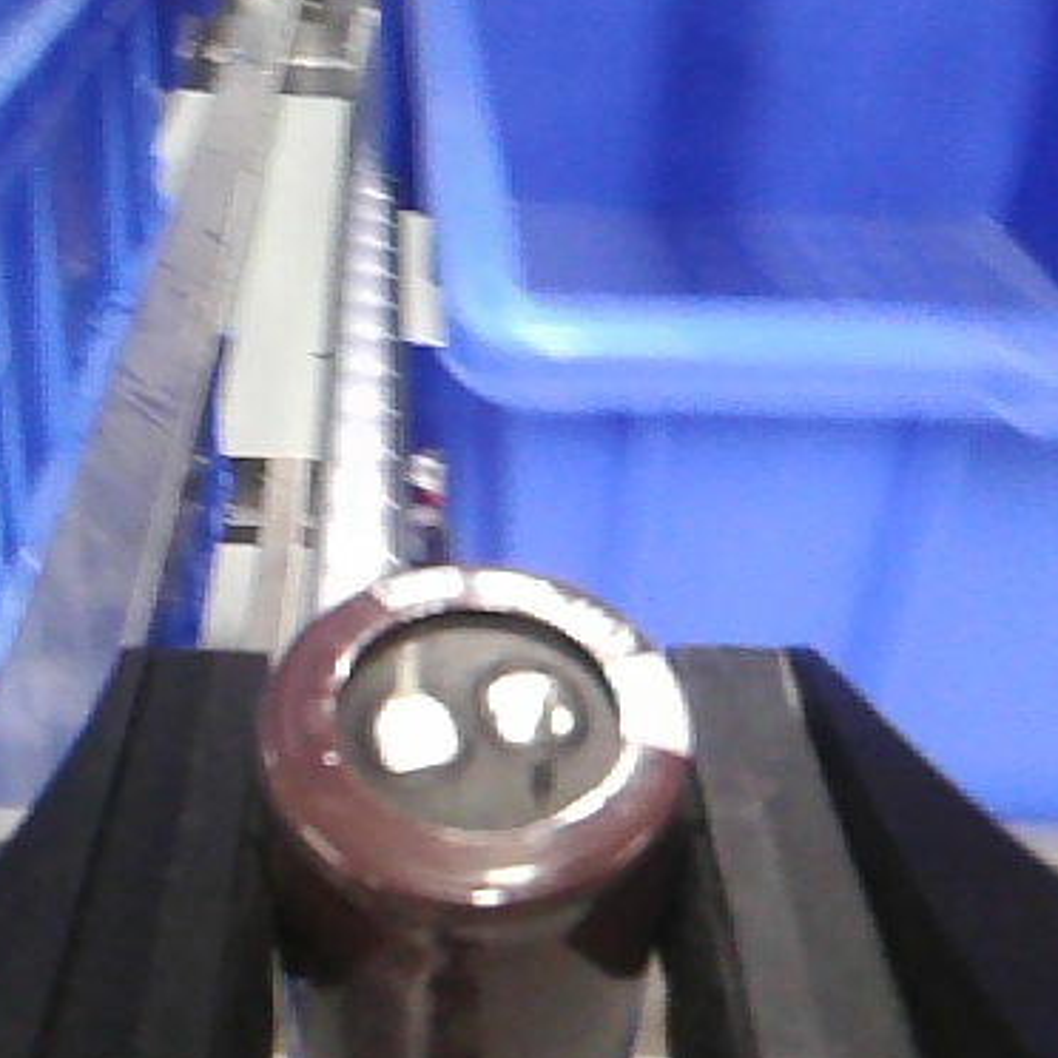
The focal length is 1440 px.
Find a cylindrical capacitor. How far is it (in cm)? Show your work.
Pixel: (470, 729)
Edge pixels: (274, 831), (666, 831)
Size in pixels = 666 − 274 = 392 px
Physical size ≈ 2.3 cm
Distance = focal length × physical size / size in pixels = 1440 × 2.3 / 392 = 8.4 cm
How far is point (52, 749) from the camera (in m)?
0.396
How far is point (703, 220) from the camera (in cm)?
73.5
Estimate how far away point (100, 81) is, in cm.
55.5
